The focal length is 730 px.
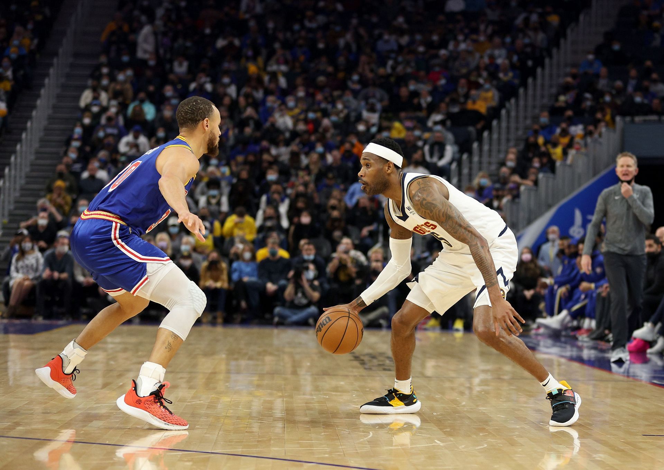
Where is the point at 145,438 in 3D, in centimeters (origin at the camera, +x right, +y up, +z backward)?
(-98, -106, -382)

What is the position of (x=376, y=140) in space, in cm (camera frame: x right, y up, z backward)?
(28, 60, -464)

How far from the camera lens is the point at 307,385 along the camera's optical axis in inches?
224

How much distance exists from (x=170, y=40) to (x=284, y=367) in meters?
15.6

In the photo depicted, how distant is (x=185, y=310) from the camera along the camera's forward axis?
414cm

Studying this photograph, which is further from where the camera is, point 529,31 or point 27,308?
point 529,31

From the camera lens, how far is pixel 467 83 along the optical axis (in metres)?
17.7

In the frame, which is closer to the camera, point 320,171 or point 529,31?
point 320,171

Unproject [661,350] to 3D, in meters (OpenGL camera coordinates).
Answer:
(3.73, -1.31, -8.25)

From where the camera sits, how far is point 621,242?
709 cm

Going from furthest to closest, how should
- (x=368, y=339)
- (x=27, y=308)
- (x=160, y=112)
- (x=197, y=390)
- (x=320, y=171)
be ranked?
(x=160, y=112)
(x=320, y=171)
(x=27, y=308)
(x=368, y=339)
(x=197, y=390)

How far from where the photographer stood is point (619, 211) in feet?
23.6

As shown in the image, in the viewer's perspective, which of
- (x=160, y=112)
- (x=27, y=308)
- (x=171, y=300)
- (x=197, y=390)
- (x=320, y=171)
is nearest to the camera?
(x=171, y=300)

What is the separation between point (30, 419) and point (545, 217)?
439 inches

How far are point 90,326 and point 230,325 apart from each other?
691 centimetres

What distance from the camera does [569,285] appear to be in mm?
11328

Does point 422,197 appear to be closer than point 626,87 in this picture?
Yes

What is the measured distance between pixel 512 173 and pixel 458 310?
4115mm

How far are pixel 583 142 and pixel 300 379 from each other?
37.3 ft

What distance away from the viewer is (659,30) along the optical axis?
1906 cm

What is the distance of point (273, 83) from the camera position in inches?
712

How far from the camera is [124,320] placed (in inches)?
181

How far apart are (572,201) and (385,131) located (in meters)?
4.38
